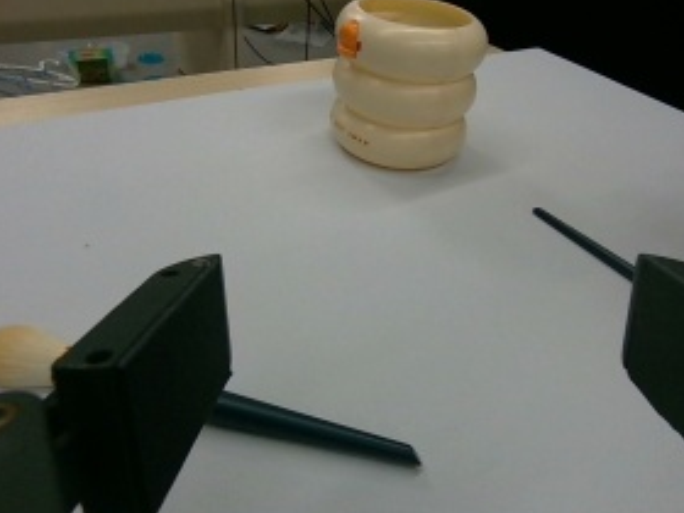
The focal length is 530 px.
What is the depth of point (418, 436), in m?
0.214
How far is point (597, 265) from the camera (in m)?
0.319
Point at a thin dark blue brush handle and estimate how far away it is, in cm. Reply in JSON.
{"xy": [575, 235], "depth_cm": 33.8}
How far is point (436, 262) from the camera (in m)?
0.304
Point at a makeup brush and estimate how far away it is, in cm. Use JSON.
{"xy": [18, 350], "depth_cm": 20.7}
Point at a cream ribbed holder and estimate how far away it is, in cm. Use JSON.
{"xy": [409, 37], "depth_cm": 31.9}
